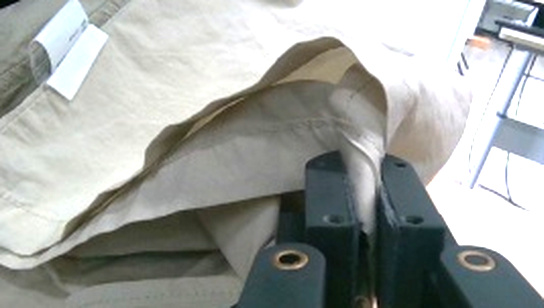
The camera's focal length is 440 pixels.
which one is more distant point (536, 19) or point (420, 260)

point (536, 19)

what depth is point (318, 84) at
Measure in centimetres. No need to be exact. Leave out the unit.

11

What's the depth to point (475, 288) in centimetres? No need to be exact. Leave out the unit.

6

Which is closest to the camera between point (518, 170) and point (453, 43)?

point (453, 43)

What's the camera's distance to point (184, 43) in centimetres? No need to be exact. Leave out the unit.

21

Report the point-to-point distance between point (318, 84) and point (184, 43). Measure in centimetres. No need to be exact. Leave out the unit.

12

